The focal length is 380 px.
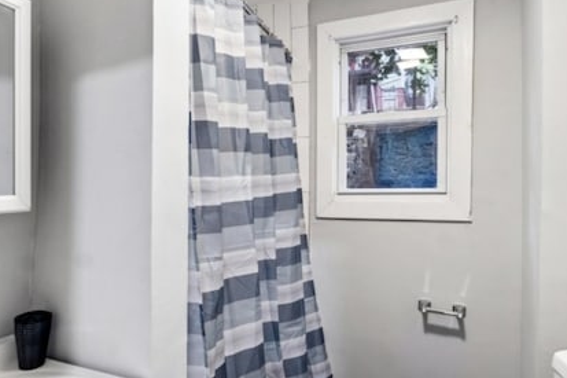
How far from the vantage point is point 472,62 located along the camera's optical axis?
166 centimetres

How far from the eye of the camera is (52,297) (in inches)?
37.6

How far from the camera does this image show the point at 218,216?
1.21 m

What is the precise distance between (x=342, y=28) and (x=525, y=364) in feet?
5.49

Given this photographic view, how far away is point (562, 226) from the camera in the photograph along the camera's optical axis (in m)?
1.18

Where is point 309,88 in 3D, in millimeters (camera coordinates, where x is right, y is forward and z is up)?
(134, 1952, 517)

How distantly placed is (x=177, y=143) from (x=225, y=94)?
1.39ft

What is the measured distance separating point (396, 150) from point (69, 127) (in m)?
1.44

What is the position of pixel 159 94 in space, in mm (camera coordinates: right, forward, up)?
(-283, 864, 217)

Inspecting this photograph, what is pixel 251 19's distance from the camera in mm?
1486

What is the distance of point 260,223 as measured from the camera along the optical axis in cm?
149

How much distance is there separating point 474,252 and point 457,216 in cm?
17

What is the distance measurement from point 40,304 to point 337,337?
1382 mm

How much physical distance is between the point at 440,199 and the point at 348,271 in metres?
0.56

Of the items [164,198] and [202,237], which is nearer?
[164,198]

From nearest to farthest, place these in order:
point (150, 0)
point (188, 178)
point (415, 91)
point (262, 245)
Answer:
point (150, 0), point (188, 178), point (262, 245), point (415, 91)

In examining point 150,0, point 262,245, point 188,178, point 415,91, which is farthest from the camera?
point 415,91

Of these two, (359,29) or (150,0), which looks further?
(359,29)

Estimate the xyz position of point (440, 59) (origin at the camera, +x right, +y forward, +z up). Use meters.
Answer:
(0.74, 1.79, 0.61)

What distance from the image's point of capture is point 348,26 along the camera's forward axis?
6.16 feet

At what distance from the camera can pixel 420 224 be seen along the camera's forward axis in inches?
69.3

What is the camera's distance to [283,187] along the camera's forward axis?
1658 mm

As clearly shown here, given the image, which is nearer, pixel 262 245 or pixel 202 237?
pixel 202 237
